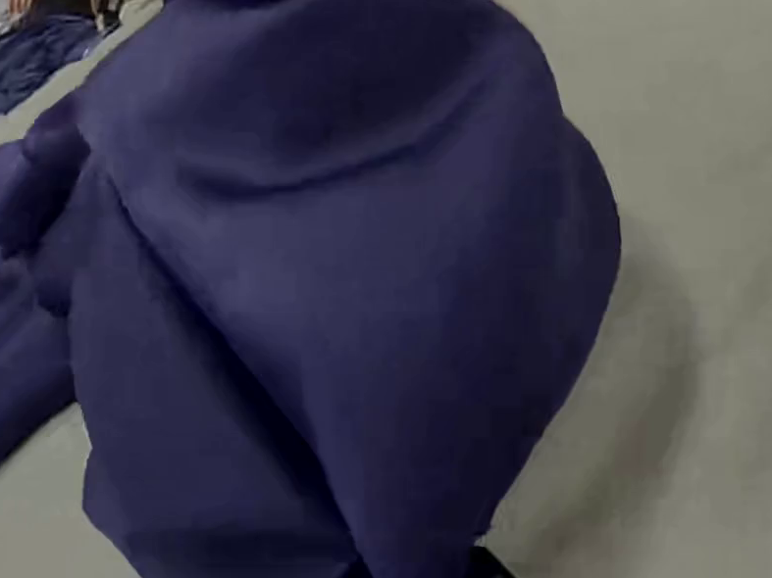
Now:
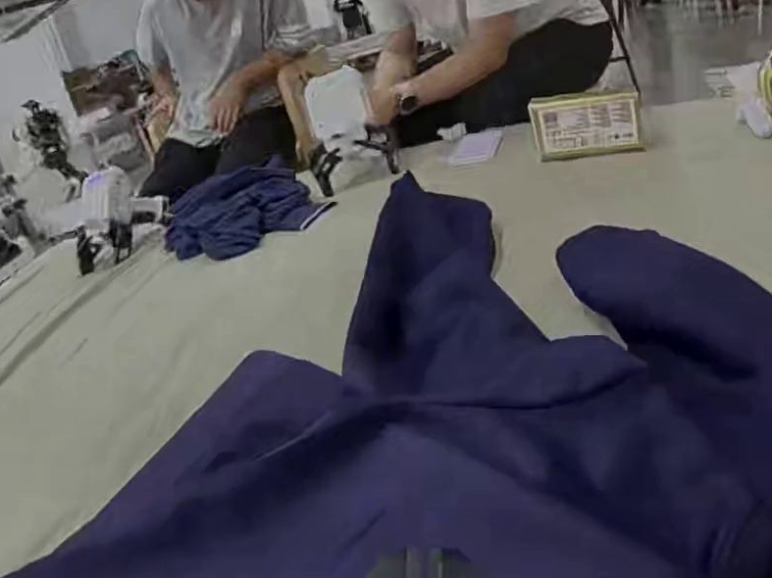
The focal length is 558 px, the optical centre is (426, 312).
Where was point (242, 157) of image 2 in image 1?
[42, 30]
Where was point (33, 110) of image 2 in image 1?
out of view
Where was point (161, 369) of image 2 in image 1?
out of view
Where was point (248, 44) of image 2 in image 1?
out of view
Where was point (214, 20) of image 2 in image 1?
out of view
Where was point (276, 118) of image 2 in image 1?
out of view
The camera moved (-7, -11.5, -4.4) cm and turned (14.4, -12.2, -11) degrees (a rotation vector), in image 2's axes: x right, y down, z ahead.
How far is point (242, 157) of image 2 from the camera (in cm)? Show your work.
Same point in image 1: (42, 30)
Lens distortion: too large to triangulate
Estimated depth ≈ 136.0 cm
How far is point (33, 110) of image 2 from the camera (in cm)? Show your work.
Same point in image 1: out of view, so can't triangulate
Estimated depth ≈ 337.5 cm
